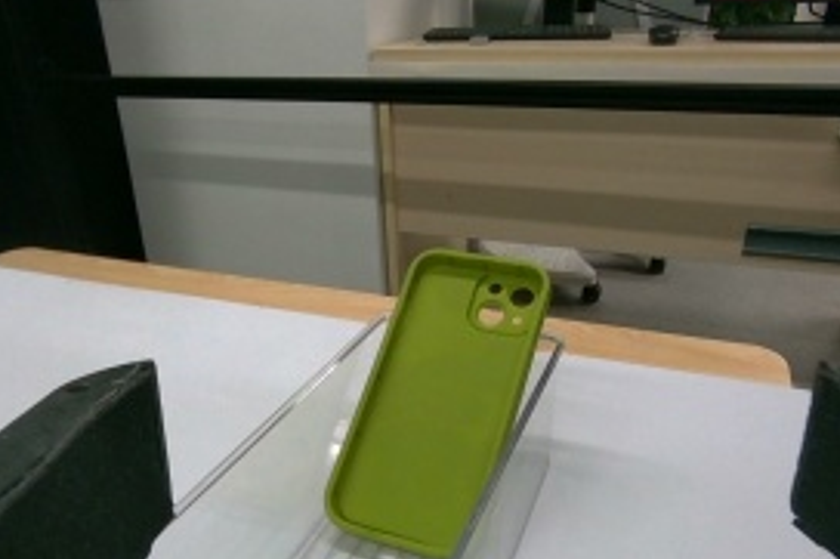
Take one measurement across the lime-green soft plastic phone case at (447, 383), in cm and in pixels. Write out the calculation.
True size ≈ 15.3 cm
Endpoints: (386, 543), (496, 257)
Apparent size = sqrt((496 - 386)^2 + (543 - 257)^2) = 306 px
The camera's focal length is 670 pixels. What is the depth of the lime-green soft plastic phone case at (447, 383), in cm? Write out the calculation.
Distance from the camera = focal length * true size / apparent size = 670 * 15.3 / 306 = 33.5 cm
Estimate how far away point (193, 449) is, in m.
0.381
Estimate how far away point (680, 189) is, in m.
1.370
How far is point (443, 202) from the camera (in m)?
1.589
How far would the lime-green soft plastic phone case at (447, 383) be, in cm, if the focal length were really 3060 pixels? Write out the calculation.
Distance from the camera = focal length * true size / apparent size = 3060 * 15.3 / 306 = 153.0 cm
